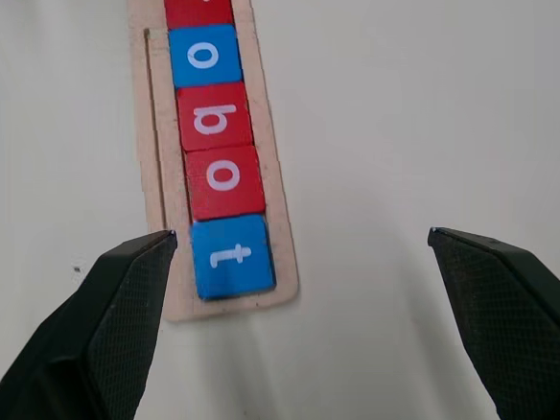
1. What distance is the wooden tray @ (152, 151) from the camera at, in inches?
The wooden tray @ (152, 151) sits about 5.9 inches away.
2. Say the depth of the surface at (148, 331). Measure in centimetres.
The depth is 8.0 centimetres.
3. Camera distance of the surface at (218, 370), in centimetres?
It's roughly 13.7 centimetres from the lens.
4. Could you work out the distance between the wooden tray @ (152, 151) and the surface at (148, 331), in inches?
Close to 3.5 inches.
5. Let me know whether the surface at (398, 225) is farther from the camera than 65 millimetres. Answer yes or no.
yes
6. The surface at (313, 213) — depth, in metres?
Approximately 0.152 metres.
